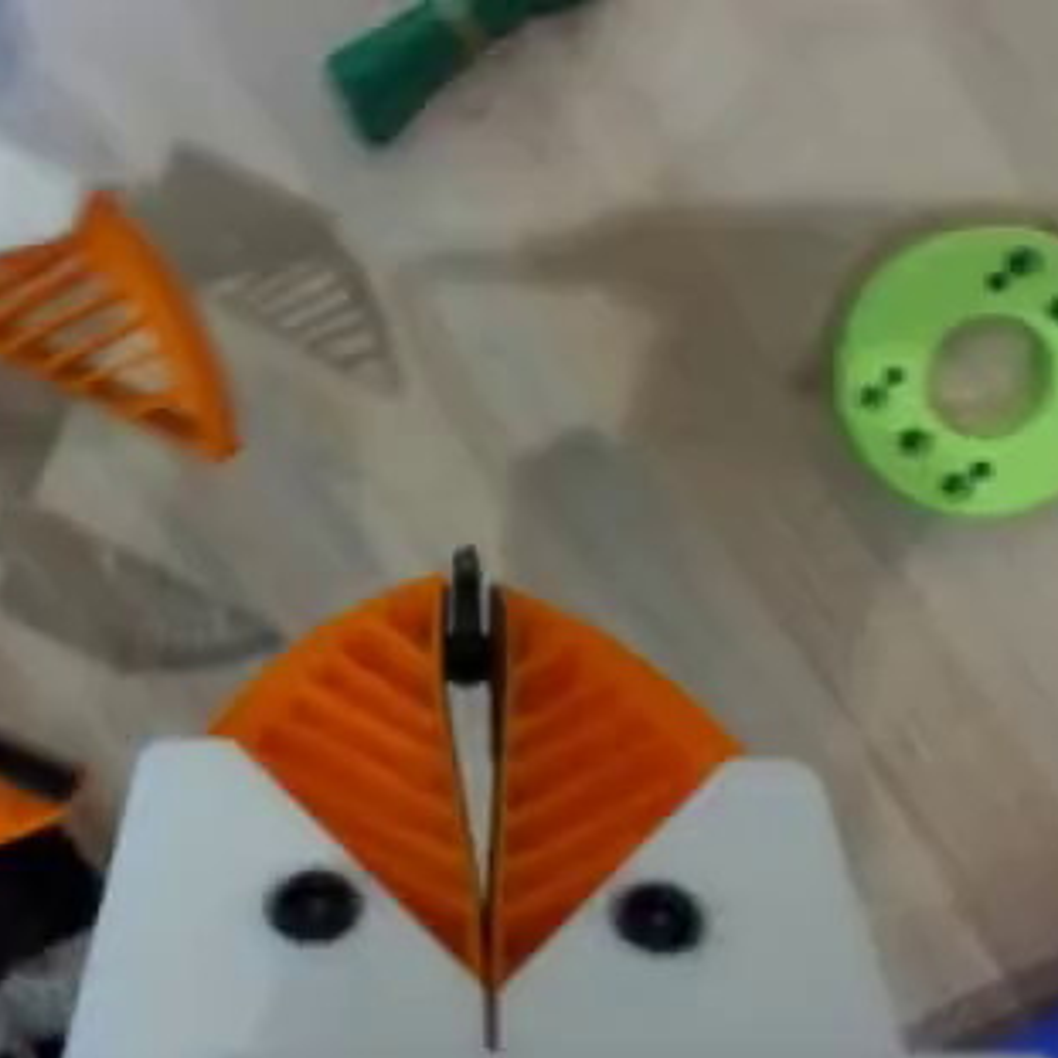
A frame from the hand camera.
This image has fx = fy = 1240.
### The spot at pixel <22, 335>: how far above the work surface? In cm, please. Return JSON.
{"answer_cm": 16.7}

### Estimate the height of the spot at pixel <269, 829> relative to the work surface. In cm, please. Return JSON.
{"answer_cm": 31.2}

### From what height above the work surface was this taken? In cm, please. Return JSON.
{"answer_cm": 41.7}

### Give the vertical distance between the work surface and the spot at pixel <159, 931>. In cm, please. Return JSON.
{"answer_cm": 32.3}

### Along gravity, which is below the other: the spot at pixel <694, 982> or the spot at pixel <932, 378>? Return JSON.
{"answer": "spot at pixel <932, 378>"}

